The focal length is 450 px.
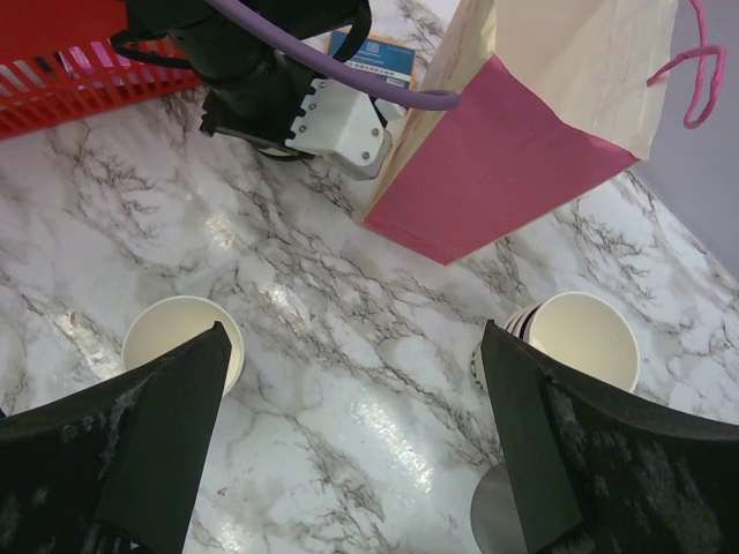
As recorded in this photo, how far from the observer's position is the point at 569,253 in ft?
1.741

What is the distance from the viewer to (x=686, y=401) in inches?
19.79

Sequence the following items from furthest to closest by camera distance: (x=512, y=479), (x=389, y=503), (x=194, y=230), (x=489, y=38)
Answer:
1. (x=194, y=230)
2. (x=389, y=503)
3. (x=489, y=38)
4. (x=512, y=479)

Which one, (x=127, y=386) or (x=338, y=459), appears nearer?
(x=127, y=386)

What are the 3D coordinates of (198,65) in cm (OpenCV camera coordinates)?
(-11.2, -13.8, 28.9)

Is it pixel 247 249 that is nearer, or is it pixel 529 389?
pixel 529 389

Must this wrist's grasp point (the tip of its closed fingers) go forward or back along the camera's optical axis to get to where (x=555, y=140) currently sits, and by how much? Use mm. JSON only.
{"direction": "forward", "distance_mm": 111}

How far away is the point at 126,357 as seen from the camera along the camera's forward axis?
0.336 meters

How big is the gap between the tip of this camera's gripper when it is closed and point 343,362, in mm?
322

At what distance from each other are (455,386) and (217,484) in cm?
25.0

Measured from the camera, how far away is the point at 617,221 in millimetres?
551

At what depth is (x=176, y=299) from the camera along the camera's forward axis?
0.350 m

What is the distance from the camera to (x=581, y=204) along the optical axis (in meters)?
0.549

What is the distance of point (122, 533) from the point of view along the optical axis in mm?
87

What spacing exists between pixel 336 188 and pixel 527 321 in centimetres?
26.6

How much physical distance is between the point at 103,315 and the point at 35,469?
1.428ft

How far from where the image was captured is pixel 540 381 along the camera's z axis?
0.099 m

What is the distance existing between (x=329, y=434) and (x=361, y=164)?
262 mm

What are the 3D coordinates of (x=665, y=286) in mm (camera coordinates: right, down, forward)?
(350, 9, 537)

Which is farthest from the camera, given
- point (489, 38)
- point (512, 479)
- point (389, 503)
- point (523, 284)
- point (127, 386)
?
point (523, 284)

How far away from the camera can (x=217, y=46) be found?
27.1cm

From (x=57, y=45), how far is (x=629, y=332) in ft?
1.720

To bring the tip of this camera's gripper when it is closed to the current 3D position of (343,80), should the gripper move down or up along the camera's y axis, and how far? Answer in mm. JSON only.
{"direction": "up", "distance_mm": 110}

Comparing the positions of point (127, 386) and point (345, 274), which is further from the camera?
point (345, 274)

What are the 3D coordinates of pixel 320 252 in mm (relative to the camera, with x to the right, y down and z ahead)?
(-56, -29, 490)

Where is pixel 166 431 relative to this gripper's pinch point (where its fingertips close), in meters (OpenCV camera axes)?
(-0.042, 0.016, -0.044)

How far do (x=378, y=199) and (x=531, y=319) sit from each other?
176 mm
